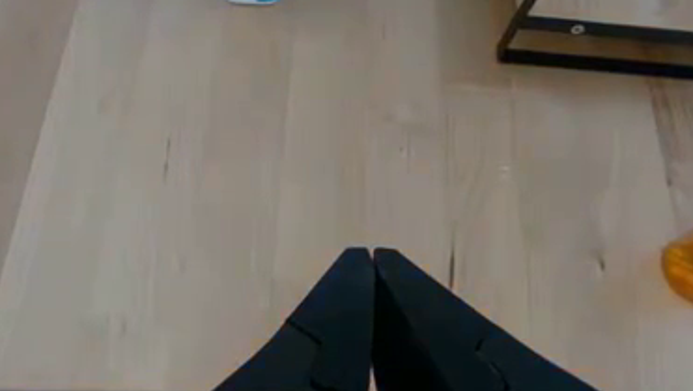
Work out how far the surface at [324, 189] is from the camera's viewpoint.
34.9 cm.
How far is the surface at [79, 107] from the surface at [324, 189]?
15.3 cm.
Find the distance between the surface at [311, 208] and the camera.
34.4 cm.
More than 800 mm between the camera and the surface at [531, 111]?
No.
